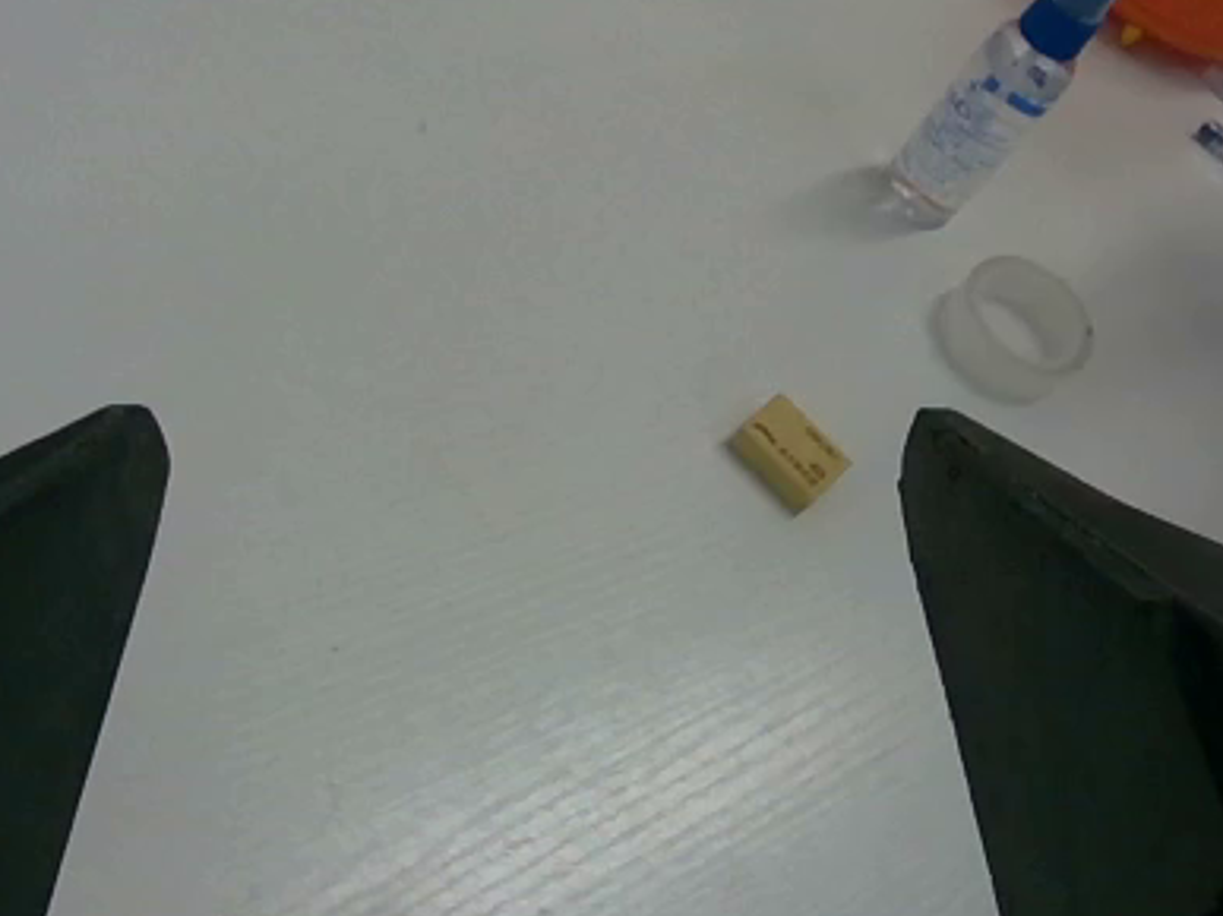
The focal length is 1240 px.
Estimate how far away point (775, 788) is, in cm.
33.3
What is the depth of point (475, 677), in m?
0.326
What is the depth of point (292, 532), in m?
0.334
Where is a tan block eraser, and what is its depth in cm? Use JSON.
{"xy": [778, 440], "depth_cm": 38.2}
